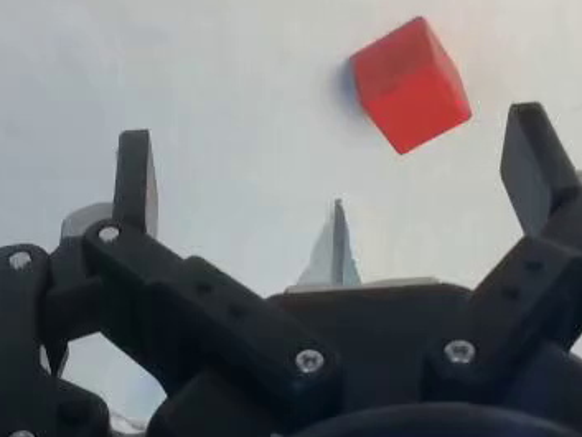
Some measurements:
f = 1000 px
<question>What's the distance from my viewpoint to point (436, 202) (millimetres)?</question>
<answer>718</answer>
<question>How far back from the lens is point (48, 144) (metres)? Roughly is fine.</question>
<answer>0.66</answer>
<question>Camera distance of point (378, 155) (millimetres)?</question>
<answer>685</answer>
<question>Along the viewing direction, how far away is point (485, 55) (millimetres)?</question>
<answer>638</answer>
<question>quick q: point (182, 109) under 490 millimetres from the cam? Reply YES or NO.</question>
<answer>NO.</answer>
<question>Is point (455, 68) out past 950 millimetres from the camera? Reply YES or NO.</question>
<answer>NO.</answer>
